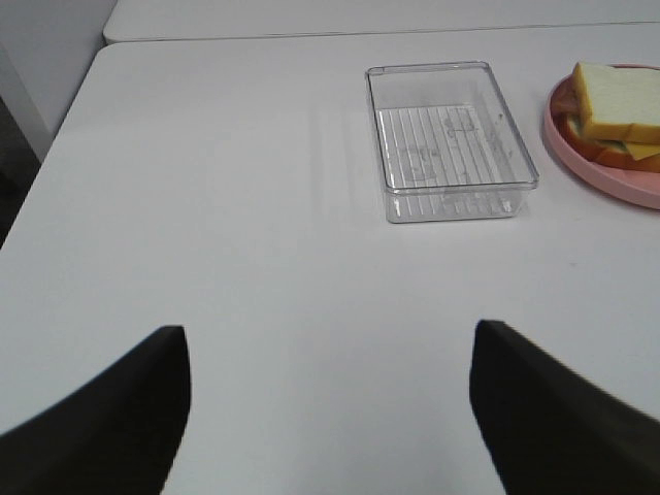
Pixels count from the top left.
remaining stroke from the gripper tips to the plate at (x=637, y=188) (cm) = 33.7
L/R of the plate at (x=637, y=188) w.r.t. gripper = right
